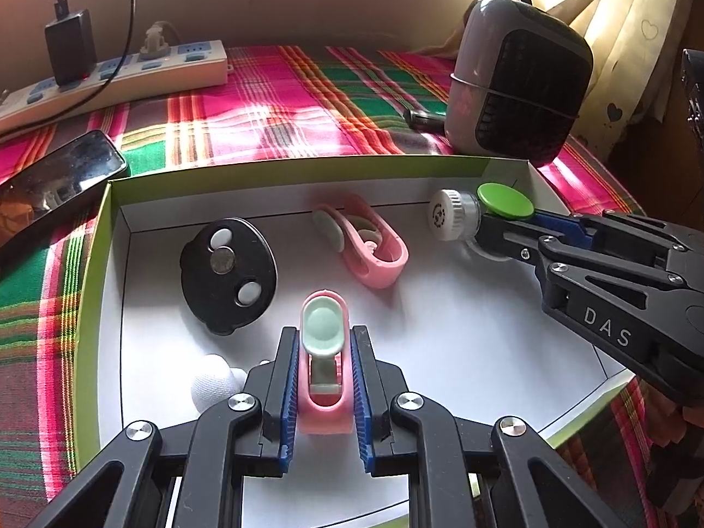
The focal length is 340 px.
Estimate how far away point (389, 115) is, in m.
0.268
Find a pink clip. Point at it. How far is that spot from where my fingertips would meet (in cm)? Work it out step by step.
Where the fingertips would meet: at (322, 338), depth ≈ 13.1 cm
Pink clip: at (375, 258), depth ≈ 14.9 cm
Forward = object depth - fingertip depth = 14.9 - 13.1 = 1.8 cm
Right of the fingertips ≈ 2.4 cm
Down from the fingertips ≈ -3.2 cm
Total distance = sqrt(forward^2 + right^2 + down^2) = sqrt(1.8^2 + 2.4^2 + (-3.2)^2) = 4.4 cm
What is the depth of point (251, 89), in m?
0.269
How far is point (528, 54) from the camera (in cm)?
16.6
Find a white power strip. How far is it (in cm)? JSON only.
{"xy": [191, 66], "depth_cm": 24.5}
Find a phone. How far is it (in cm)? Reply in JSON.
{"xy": [51, 192], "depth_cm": 15.1}
